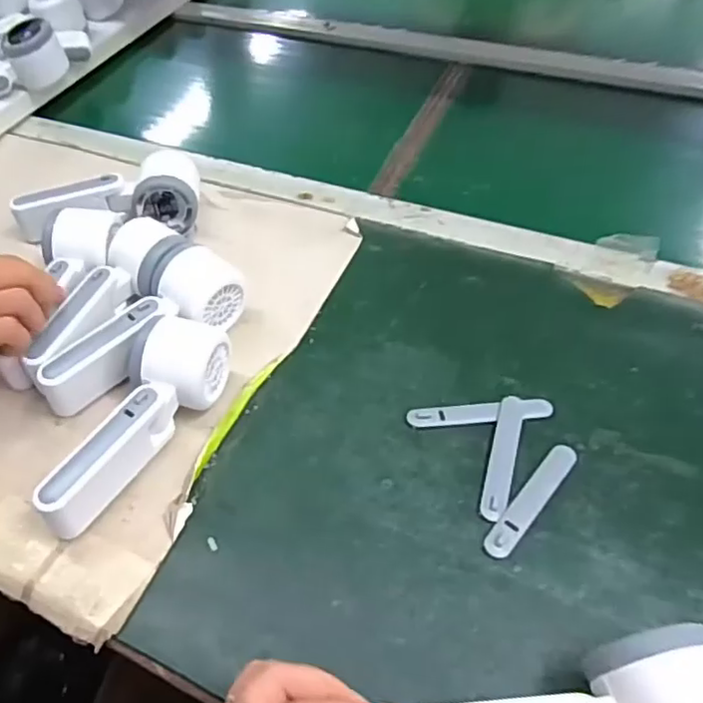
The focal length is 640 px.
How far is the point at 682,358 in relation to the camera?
1.652 ft

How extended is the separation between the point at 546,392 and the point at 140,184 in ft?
1.196

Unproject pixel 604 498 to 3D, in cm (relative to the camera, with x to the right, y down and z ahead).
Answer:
(14.9, 9.1, 42.1)

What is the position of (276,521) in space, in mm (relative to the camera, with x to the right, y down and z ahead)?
(-47, 105, 386)

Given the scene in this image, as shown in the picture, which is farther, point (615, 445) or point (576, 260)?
point (576, 260)

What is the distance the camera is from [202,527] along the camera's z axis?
0.379m

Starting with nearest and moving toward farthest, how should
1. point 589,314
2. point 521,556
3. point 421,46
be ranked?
1. point 521,556
2. point 589,314
3. point 421,46

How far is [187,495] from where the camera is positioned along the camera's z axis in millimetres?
390

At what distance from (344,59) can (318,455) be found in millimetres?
693

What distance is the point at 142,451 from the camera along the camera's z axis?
0.384 m

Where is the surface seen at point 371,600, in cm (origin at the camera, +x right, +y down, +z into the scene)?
(0.9, 14.0, 35.8)

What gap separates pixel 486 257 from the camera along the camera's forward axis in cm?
56.3

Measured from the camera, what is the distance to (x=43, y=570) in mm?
346

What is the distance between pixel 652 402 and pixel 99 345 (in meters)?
0.378

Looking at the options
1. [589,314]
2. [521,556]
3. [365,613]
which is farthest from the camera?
[589,314]

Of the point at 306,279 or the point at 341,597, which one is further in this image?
the point at 306,279

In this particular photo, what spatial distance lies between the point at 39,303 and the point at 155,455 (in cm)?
13.4

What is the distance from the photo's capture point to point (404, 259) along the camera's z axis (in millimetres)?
557

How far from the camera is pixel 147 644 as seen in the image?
32.9 cm

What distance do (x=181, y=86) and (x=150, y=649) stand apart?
834 mm

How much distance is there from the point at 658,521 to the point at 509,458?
8.8cm

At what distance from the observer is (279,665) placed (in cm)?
28.8

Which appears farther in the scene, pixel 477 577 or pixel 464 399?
pixel 464 399
